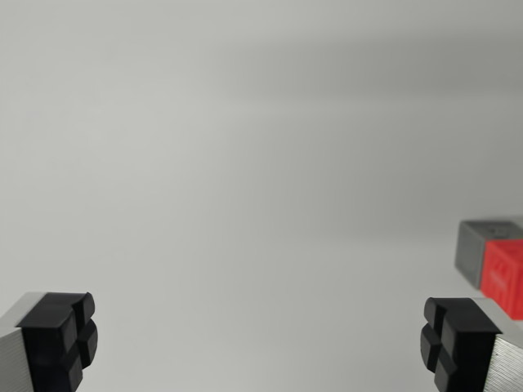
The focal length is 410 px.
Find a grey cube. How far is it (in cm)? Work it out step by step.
Position in the image: (475, 232)
Edge pixels: (458, 269), (500, 220)
Apparent span = sqrt((500 - 458)^2 + (269 - 220)^2) = 65 px
Real span: about 6.8 cm
Depth = focal length * real span / apparent span = 410 * 6.8 / 65 = 42.9 cm
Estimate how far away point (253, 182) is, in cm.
43.8
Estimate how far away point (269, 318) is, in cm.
48.1
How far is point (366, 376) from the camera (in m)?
0.499
